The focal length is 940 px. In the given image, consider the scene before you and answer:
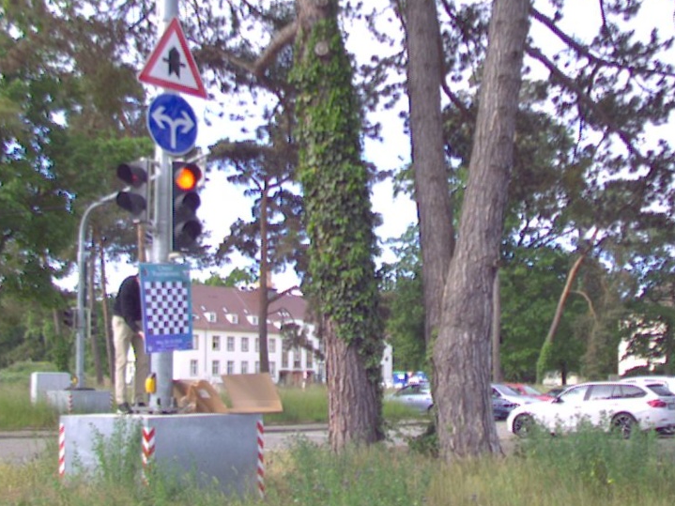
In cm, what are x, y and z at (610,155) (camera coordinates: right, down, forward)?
(432, -148, 1493)

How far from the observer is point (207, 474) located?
722 centimetres

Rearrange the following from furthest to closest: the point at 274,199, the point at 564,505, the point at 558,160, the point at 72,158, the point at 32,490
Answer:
the point at 274,199, the point at 72,158, the point at 558,160, the point at 32,490, the point at 564,505

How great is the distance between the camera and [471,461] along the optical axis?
407 inches

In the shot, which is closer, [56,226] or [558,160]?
[558,160]

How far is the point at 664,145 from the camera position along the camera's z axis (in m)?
14.4

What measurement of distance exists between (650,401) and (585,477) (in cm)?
1515

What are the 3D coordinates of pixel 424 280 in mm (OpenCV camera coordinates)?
(1140, 351, 12145)

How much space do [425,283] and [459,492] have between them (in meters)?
3.95

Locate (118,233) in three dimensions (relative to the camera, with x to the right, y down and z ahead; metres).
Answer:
(-17.30, -1.41, 75.21)

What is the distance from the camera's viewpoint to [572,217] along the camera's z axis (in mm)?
15651

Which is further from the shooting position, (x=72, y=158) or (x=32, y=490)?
(x=72, y=158)

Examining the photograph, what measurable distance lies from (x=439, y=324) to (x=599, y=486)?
146 inches

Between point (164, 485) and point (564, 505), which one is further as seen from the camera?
point (564, 505)

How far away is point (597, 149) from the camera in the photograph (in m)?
14.9

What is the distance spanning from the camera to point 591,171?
14993mm

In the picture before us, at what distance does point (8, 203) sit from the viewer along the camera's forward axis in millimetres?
35463

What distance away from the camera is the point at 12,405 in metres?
27.3

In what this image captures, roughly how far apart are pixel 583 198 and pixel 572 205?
24 cm

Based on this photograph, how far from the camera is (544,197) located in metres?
15.4

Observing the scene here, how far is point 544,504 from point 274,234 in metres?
36.7

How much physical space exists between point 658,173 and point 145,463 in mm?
11372

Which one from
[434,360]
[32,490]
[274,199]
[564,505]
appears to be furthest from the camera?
[274,199]
